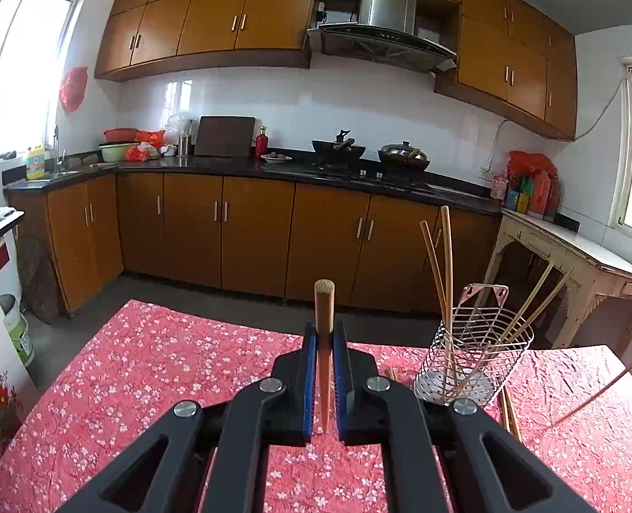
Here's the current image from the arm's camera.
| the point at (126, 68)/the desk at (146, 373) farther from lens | point at (126, 68) |
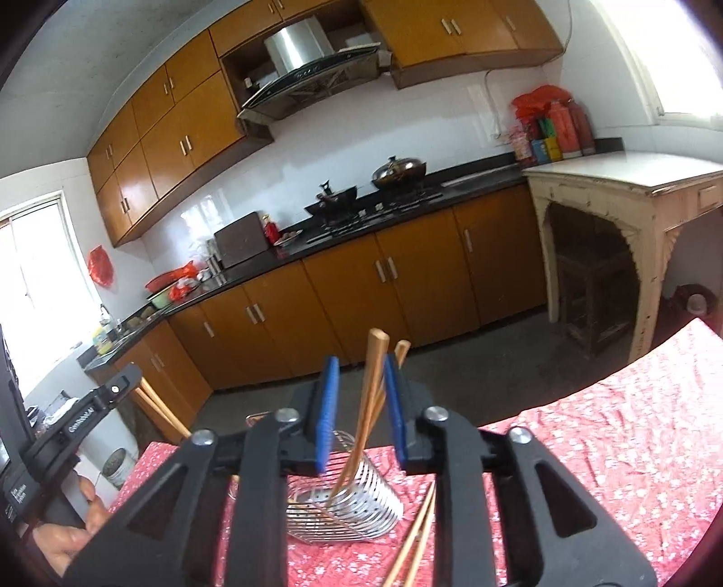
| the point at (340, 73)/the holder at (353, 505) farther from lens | point at (340, 73) |
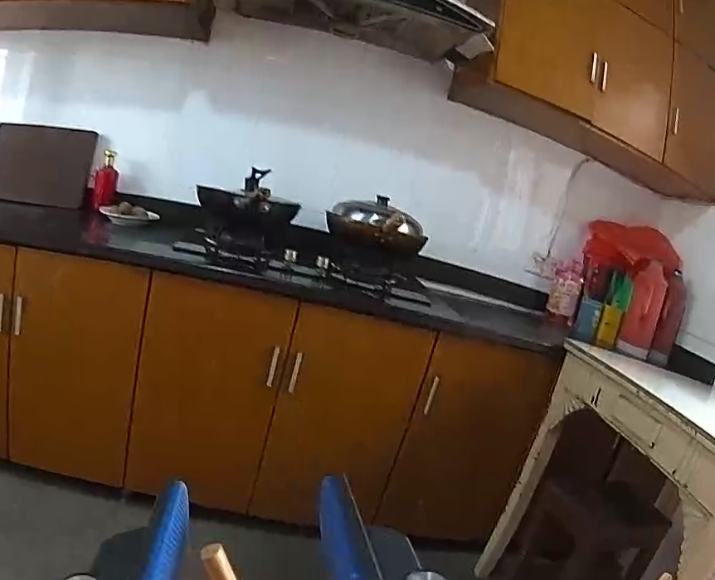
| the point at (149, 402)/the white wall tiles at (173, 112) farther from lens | white wall tiles at (173, 112) |
